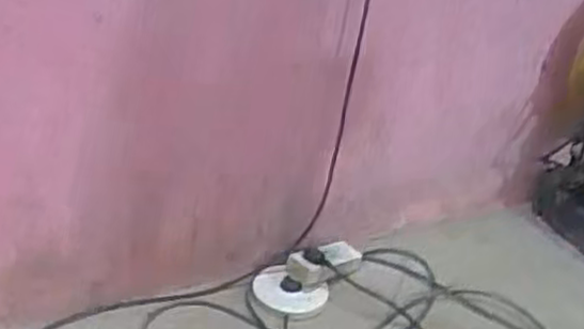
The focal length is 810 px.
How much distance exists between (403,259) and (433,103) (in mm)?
358

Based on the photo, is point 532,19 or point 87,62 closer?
point 87,62

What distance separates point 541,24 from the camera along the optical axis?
1661 mm

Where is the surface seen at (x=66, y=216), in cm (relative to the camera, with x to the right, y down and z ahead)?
(-33.9, 7.8, 120.1)

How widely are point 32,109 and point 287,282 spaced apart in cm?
53.0

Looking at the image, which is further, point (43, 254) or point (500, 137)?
point (500, 137)

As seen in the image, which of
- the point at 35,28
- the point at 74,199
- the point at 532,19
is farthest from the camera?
the point at 532,19

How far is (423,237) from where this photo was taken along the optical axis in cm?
165.0

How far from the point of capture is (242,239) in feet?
4.398

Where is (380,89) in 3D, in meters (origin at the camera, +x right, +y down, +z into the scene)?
(0.175, -0.150, 1.625)

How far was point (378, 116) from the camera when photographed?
163.5cm

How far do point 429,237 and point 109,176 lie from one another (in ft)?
2.375

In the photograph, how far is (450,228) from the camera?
166.1cm

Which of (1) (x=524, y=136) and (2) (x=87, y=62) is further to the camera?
(1) (x=524, y=136)

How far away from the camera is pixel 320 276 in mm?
1398

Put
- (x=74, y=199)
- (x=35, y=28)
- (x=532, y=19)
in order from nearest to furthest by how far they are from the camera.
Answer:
(x=35, y=28) → (x=74, y=199) → (x=532, y=19)

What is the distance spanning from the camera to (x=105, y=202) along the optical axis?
121.2 cm

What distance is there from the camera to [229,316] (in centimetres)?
131.5

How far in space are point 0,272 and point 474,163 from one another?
971mm

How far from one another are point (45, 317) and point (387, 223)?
2.294 feet

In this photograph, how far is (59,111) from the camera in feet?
3.651

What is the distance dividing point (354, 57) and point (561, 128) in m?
0.458

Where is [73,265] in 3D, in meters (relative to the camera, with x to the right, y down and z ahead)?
(-0.337, 0.156, 1.233)
